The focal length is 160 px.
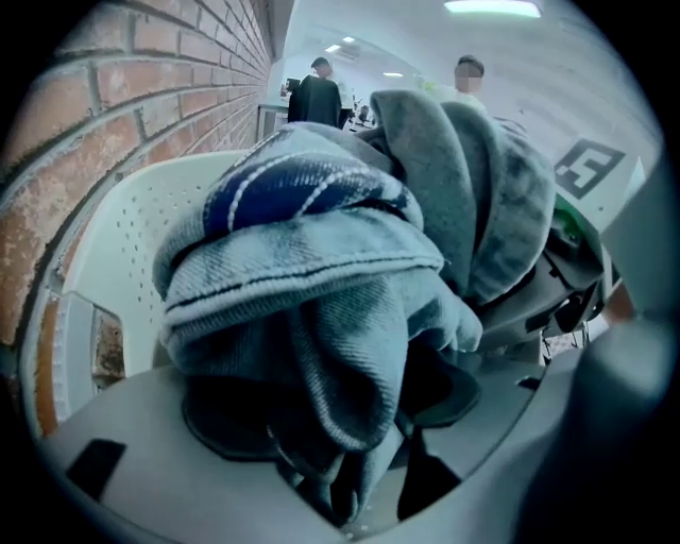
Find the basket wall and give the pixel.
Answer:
(117, 266)

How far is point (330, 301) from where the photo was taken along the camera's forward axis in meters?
0.081

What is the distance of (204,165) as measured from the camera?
27.7 centimetres

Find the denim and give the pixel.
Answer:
(318, 276)
